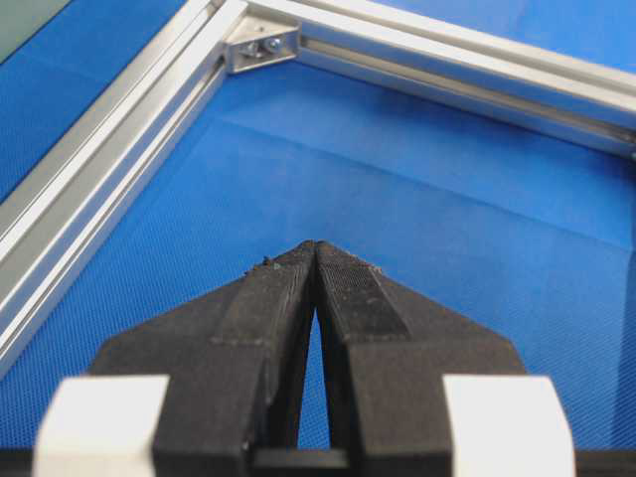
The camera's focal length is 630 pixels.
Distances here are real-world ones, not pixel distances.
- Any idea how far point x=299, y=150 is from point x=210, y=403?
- Close to 24.8 cm.
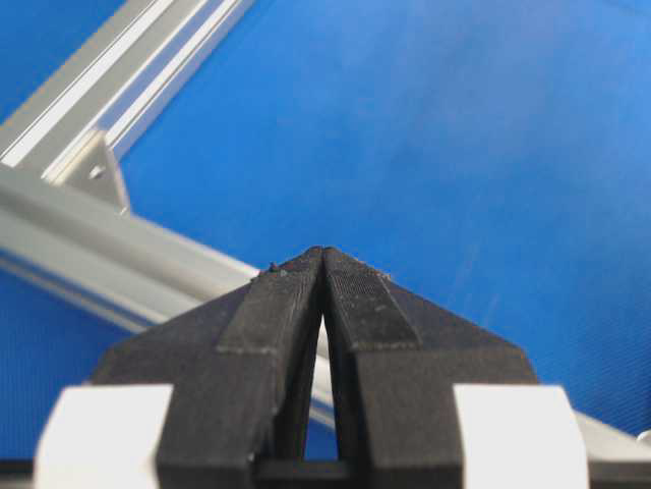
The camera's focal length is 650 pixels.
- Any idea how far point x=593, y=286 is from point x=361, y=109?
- Close to 12.1 cm.
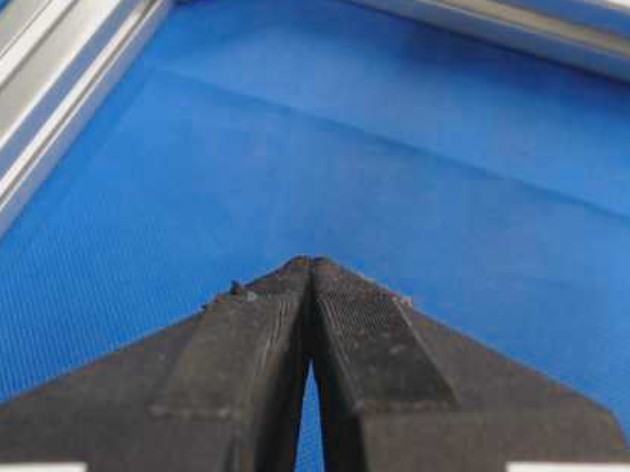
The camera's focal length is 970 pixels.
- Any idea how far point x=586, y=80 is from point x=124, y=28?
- Close to 15.3 cm.
